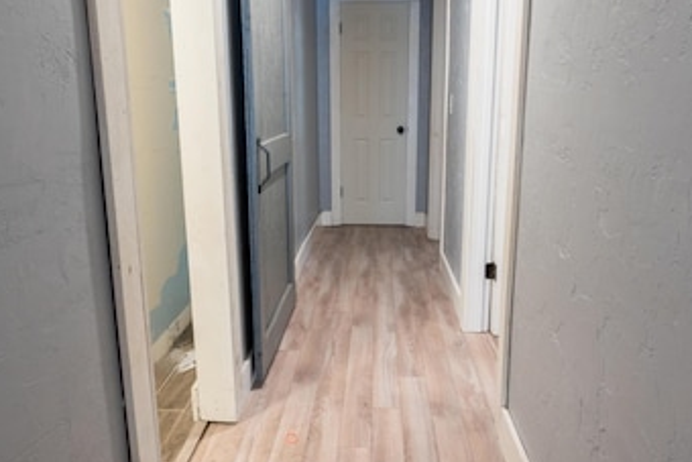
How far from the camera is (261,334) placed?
2054 millimetres

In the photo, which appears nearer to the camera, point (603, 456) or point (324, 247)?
point (603, 456)

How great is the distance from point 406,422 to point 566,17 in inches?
58.8

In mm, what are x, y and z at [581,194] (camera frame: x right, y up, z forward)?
(512, 85, 1036)

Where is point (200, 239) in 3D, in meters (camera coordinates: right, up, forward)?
(-0.50, -0.02, 1.74)

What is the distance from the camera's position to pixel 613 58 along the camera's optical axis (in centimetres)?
87

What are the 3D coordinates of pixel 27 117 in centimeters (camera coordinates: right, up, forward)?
(-48, 18, 75)

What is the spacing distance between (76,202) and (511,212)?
1.17m

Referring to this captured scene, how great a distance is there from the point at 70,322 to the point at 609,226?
993 millimetres

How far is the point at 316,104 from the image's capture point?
168 inches

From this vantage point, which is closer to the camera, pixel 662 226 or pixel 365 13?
pixel 662 226

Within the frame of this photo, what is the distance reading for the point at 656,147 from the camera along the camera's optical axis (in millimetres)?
746

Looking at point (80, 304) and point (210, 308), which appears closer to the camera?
point (80, 304)

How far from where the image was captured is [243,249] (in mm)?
1903

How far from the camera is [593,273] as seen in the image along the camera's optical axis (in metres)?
0.98

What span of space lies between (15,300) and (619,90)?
1.06 metres

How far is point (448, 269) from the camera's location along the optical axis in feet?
10.1

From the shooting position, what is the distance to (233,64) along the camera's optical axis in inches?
67.8

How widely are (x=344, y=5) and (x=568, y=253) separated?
3814 mm

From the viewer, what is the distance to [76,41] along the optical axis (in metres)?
0.85

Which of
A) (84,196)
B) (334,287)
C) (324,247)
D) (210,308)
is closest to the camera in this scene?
(84,196)

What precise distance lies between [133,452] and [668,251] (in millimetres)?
1100

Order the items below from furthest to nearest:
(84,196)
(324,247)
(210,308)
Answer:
(324,247), (210,308), (84,196)
